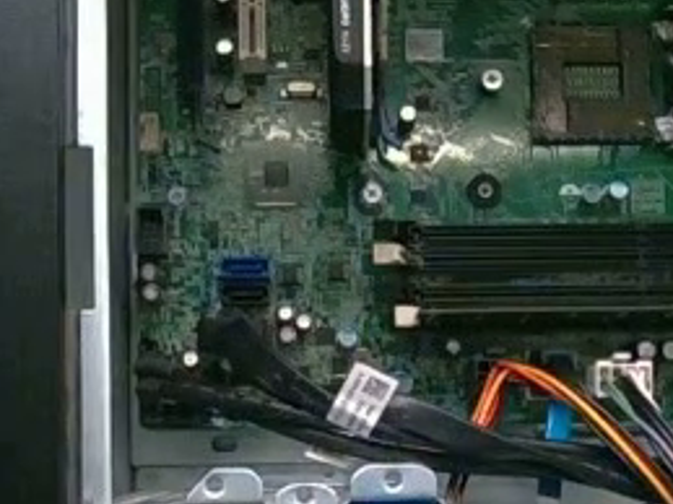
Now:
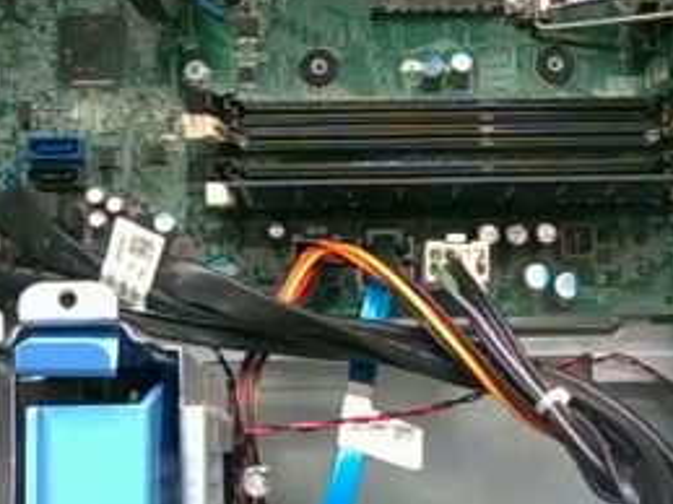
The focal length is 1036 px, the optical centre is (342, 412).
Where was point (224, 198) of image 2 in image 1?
[412, 321]
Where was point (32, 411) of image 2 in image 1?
out of view
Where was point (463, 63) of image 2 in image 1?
[620, 190]
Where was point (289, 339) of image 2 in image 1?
[491, 461]
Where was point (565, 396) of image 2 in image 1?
out of view
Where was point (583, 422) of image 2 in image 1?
out of view
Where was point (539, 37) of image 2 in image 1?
out of view
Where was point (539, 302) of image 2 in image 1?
out of view
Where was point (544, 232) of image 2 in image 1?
out of view
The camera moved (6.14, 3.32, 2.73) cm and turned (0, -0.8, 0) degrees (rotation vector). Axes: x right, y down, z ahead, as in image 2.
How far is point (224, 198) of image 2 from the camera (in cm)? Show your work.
Match in image 1: (412, 321)
Lens distortion: small
With the camera's turn undone = (412, 321) rotated by (0, 0.8, 0) degrees = (427, 321)
Parallax in x = 427 - 224 = 203 px
Pixels from centre = 427 - 342 = 85 px
Depth = (focal length · move right - pixels from centre · move ahead) / parallax = (1036 · 6.14 - 85 · 2.73) / 203 = (6361.04 - 232.05) / 203 = 6128.99 / 203 = 30.2 cm
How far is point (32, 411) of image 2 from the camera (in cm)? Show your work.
Match in image 1: out of view, so can't triangulate
Depth ≈ 18.0 cm
